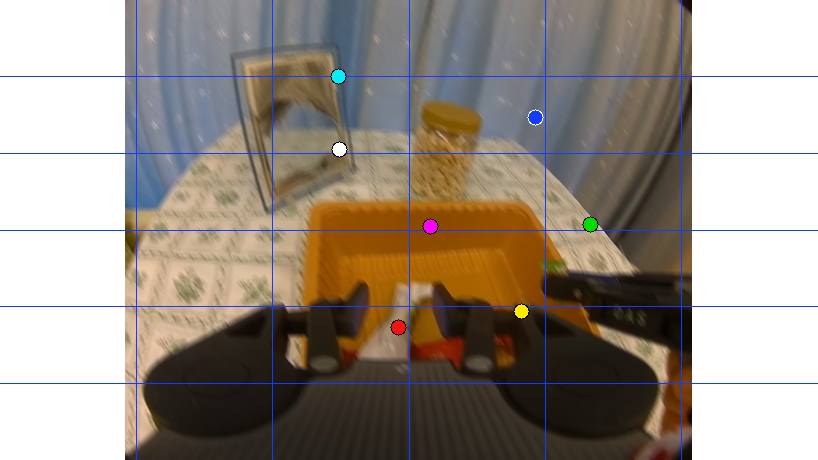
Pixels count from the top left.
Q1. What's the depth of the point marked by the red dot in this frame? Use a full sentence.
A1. The point marked by the red dot has a depth from the camera of 21.8 cm.

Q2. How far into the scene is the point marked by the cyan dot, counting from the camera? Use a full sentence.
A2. Looking through the camera, the point marked by the cyan dot is about 35.3 cm away.

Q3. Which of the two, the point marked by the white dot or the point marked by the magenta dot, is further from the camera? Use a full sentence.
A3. For the point marked by the white dot versus the point marked by the magenta dot, the deeper object is the point marked by the white dot.

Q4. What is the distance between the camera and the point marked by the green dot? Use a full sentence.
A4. The distance between the lens and the point marked by the green dot is 42.0 cm.

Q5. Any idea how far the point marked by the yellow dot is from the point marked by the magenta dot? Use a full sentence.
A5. Taking depth into account, the point marked by the yellow dot and the point marked by the magenta dot are 22.1 cm apart.

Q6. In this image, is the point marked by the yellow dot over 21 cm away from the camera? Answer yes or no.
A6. No.

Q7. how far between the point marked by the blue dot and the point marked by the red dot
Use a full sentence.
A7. The direct distance between the point marked by the blue dot and the point marked by the red dot works out to 81.1 cm.

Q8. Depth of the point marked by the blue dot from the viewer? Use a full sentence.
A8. The z-distance from the camera to the point marked by the blue dot is 73.7 cm.

